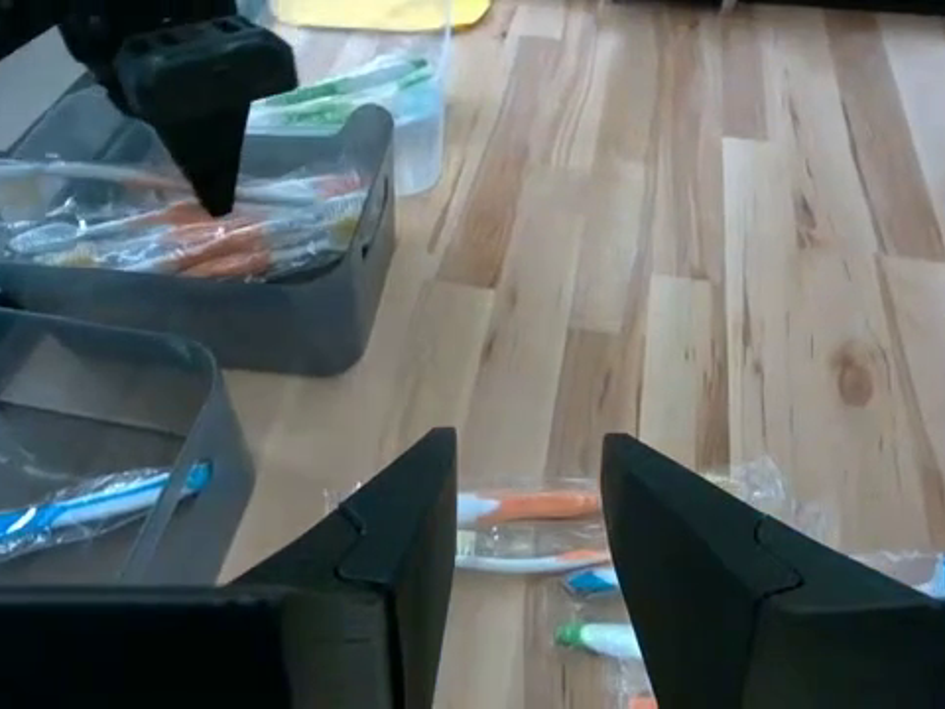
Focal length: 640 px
Q1. How far across, left or right, is the blue brush near (28,522) from the jaws?
A1. Left 209 mm.

Q2. Distance from the end of the fingers to the orange toothbrush near (520,509), please.
A2. About 194 mm.

Q3. tcp to the blue brush near (28,522) along the approach axis, how far
A3. About 142 mm.

